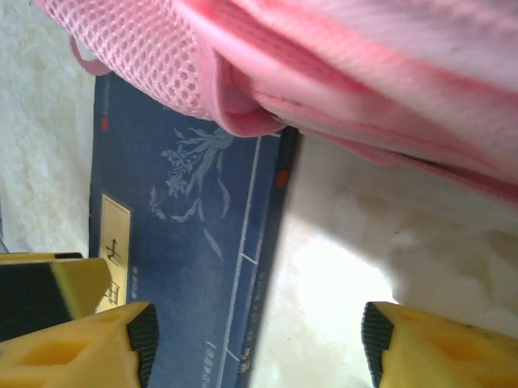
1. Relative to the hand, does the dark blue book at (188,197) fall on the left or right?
left
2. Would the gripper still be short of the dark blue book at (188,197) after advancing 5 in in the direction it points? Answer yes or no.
No
